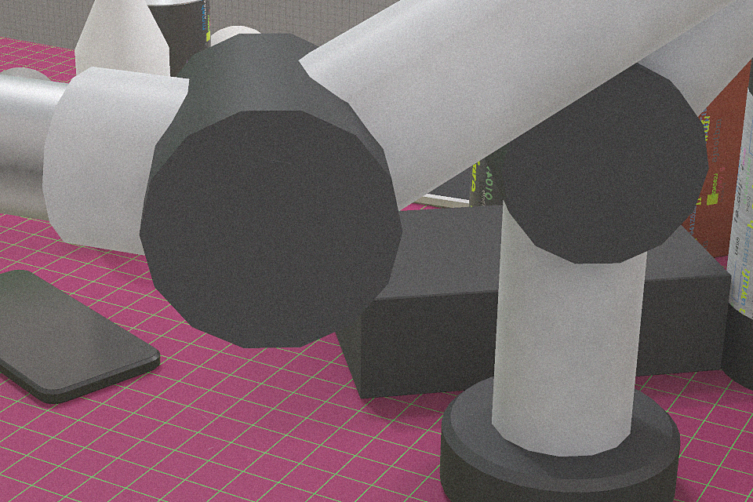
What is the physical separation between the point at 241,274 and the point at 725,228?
541 mm

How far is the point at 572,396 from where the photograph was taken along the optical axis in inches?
26.04

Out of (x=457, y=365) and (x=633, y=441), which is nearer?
(x=633, y=441)

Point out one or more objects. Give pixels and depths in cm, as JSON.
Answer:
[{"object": "phone", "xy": [63, 342], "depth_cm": 82.7}]

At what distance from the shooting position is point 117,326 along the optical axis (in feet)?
2.774

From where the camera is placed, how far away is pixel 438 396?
794mm

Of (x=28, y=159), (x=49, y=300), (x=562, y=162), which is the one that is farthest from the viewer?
(x=49, y=300)

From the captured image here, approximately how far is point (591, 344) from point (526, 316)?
0.098ft

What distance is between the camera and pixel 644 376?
0.818 meters

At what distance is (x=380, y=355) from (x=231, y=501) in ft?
0.407

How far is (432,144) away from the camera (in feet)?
1.695

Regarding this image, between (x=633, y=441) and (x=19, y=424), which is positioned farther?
(x=19, y=424)

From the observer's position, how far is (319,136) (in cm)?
47.4

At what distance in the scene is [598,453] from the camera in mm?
676

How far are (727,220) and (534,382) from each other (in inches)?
13.49

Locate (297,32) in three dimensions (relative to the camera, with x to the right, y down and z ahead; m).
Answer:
(-0.082, -0.226, 1.573)

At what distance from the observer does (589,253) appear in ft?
2.032

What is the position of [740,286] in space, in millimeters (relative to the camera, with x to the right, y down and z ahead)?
(191, 19, 797)
